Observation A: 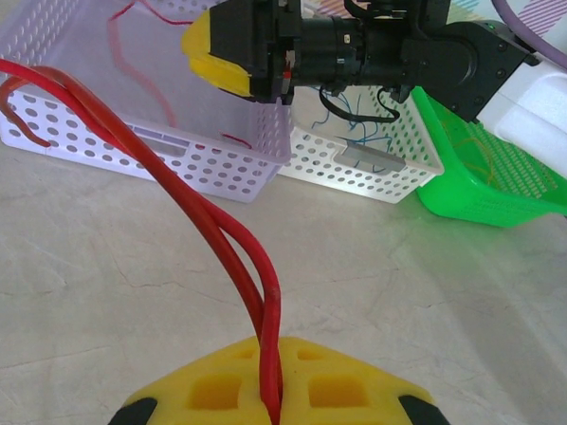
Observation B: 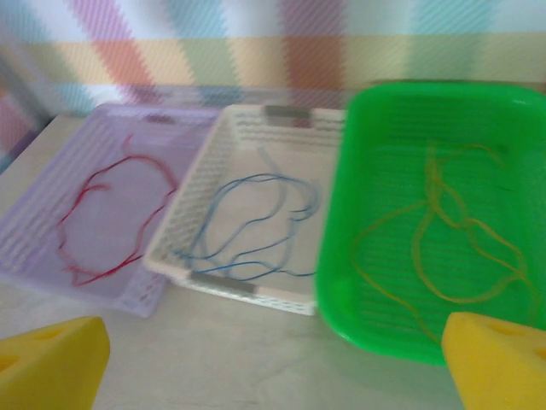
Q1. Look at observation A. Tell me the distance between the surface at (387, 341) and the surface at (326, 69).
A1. Approximately 26.6 cm.

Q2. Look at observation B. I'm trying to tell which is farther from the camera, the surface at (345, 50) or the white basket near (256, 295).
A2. Farther: the surface at (345, 50)

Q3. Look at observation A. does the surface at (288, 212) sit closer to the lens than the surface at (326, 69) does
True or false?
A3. False.

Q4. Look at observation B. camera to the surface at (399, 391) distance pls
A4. I'd say 34.5 cm.

